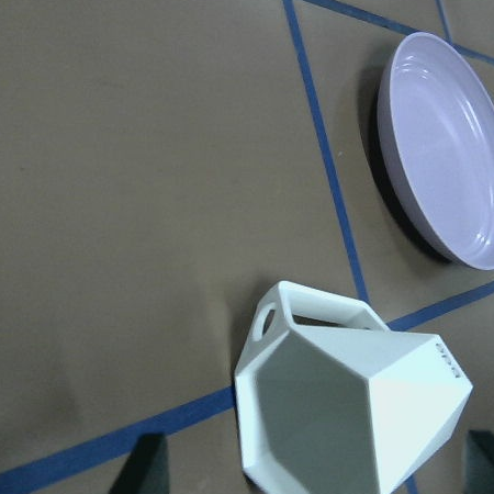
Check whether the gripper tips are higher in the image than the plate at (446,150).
No.
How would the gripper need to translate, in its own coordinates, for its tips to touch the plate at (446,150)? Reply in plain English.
About 0.132 meters to the right, 0.120 meters up and 0.293 meters forward.
